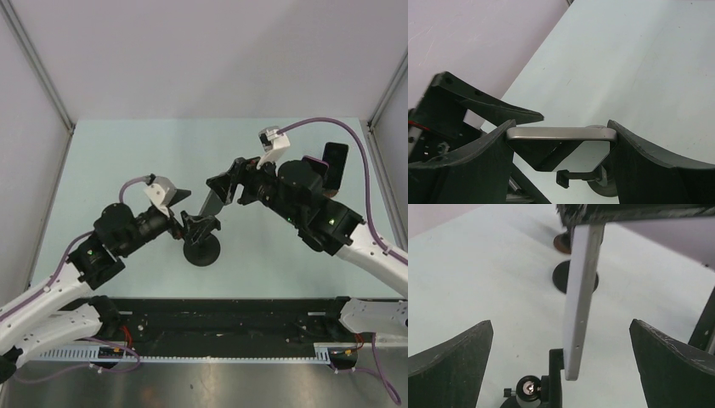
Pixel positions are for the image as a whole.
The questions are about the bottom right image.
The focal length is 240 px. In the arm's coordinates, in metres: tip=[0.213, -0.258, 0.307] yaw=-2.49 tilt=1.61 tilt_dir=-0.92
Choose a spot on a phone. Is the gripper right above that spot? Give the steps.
Phone: pixel (581, 303)
Spot straight below the gripper: (553, 389)
Gap right in the image ≈ 0.010 m
Gap up in the image ≈ 0.001 m
Image right, in the arm's axes = (cos(yaw), sin(yaw)) = (cos(-2.49), sin(-2.49)) = (-0.795, -0.606)
Image up, in the arm's axes = (-sin(yaw), cos(yaw)) = (0.606, -0.795)
Move = gap right * image right + gap up * image up = 0.010 * (-0.795, -0.606) + 0.001 * (0.606, -0.795) = (-0.007, -0.007) m
New position = tip + move = (0.213, -0.258) + (-0.007, -0.007) = (0.206, -0.265) m
Length of the move = sqrt((-0.007)^2 + (-0.007)^2) = 0.010 m
Lined up (within 0.02 m)? 0.010 < 0.02, so yes
